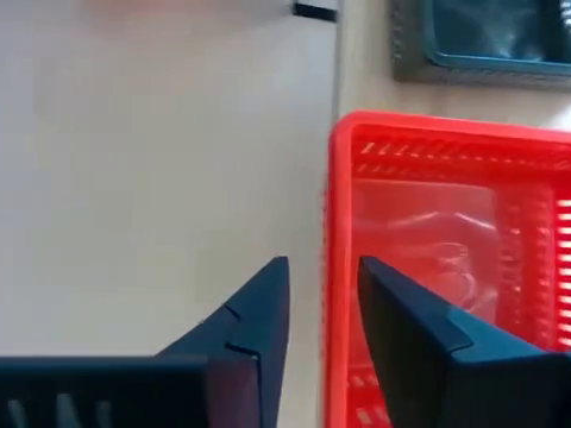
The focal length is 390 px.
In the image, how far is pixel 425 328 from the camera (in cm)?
6.7

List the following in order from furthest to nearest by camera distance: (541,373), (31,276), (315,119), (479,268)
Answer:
(315,119) > (31,276) > (479,268) > (541,373)

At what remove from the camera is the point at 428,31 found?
15.8cm

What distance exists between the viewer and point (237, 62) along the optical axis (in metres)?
0.333

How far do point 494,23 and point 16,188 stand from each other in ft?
1.120

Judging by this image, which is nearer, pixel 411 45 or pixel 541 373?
pixel 541 373

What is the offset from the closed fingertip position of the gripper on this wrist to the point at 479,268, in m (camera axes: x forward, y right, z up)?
(0.066, 0.075, -0.006)

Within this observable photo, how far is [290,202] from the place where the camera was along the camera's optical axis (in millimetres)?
334

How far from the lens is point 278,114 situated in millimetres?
336

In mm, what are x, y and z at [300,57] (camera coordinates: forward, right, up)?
(343, 13, 139)

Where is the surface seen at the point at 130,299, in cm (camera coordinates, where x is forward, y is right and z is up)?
(30.5, -12.0, -6.6)

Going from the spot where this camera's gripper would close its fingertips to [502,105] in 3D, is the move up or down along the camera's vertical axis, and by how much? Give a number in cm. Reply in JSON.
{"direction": "up", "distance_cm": 7.9}

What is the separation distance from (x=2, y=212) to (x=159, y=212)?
0.112m

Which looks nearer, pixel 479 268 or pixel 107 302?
pixel 479 268

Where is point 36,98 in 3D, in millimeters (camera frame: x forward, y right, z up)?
(302, -191, 89)

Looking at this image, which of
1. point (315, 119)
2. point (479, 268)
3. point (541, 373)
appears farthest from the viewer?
point (315, 119)

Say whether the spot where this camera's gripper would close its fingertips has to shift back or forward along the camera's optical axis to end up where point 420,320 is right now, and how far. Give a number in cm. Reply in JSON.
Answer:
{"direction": "back", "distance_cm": 3.9}

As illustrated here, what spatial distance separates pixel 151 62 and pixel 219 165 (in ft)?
0.329

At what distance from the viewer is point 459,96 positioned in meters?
0.203

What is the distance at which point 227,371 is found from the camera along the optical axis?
38mm

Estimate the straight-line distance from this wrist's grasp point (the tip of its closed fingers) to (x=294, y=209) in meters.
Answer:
0.227

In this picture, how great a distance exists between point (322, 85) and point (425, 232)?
21.5 cm

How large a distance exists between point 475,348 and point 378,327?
30 mm

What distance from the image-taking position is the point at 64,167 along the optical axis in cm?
30.3

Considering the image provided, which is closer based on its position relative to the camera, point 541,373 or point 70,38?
point 541,373

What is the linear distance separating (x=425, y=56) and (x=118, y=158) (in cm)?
24.4

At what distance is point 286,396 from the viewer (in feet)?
1.056
